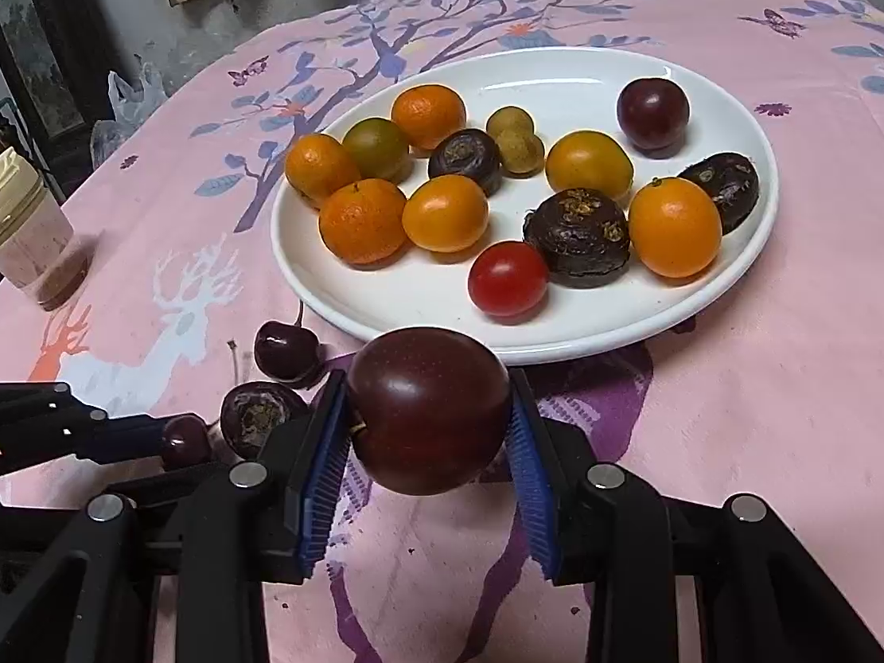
**With view-space z negative in front of the camera, would the dark brown fruit at column 259, row 415 or the dark red plum have a z of smaller magnitude? Answer the dark brown fruit at column 259, row 415 or the dark red plum.**
the dark red plum

**If this image loads line by line from the top down, which of the red cherry tomato at column 508, row 277 or the dark red plum appears on screen first?**
the red cherry tomato

**Seen from the reverse side of a transparent slide of this photo, which side of the dark brown fruit at column 259, row 415 is the dark red plum on: right or left?**
left

**If the lidded plastic jar tows the red cherry tomato at column 508, row 277 behind it, which way is the pair heading in the image, left or right?**
left

**If the gripper traveled in a straight line from the camera to each object, which trip would be shorter, the dark brown fruit at column 259, row 415 or the dark red plum?**
the dark red plum

**If the left half of the photo were blacked out, could you still see the lidded plastic jar?**
no

